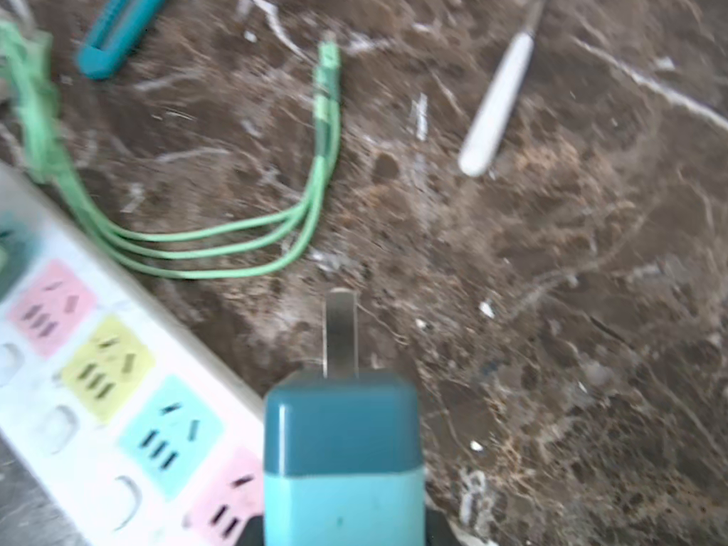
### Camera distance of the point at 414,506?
Roughly 79 mm from the viewpoint.

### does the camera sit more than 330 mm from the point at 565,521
Nope

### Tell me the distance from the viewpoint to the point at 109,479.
Roughly 191 mm.

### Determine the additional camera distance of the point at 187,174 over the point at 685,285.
About 45 mm.

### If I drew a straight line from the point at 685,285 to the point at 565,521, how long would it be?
Somewhere around 111 mm.

